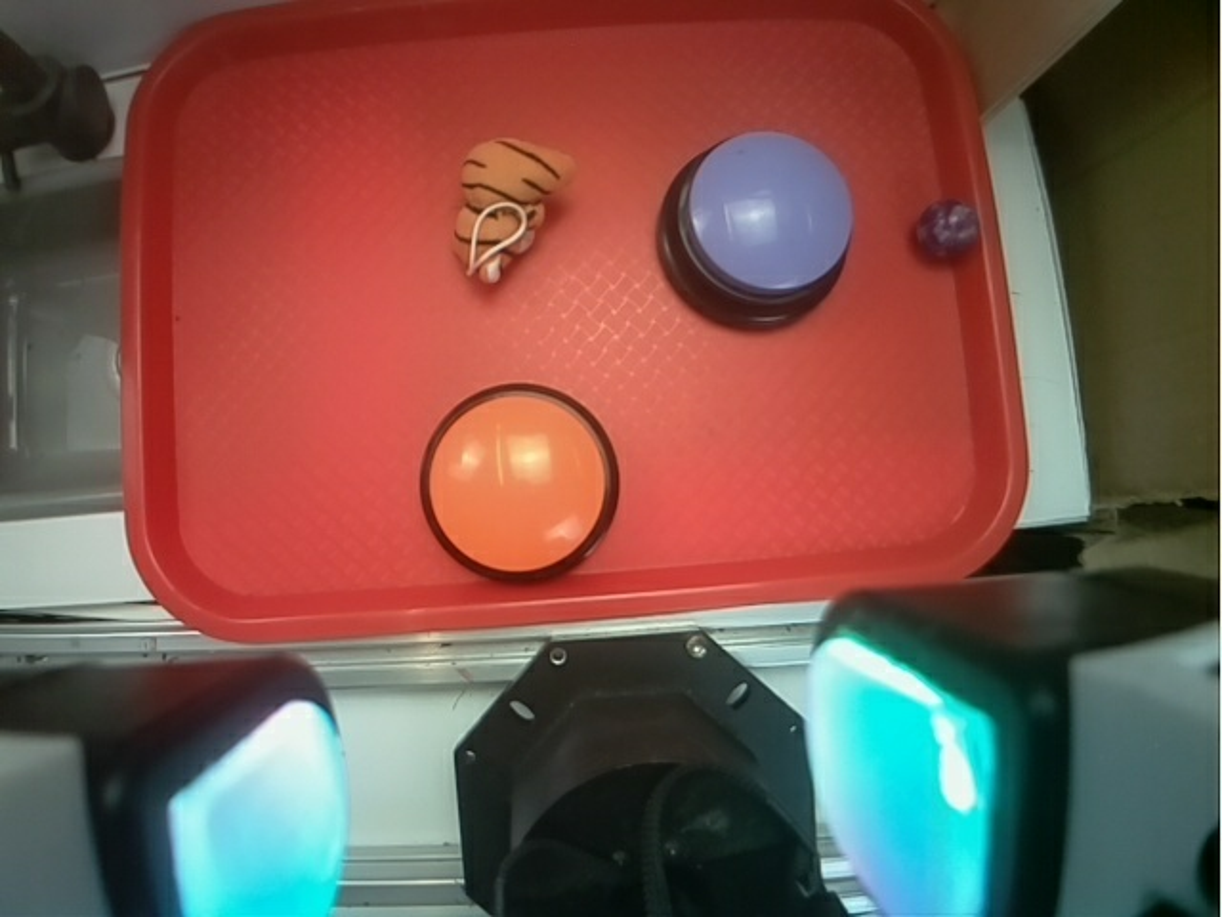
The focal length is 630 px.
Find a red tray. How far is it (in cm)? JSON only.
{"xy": [270, 554], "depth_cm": 27.7}
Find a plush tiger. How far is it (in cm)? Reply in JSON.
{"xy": [510, 203], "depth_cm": 25.3}
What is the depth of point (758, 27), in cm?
29.8
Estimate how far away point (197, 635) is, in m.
0.28
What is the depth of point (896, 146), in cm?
29.7
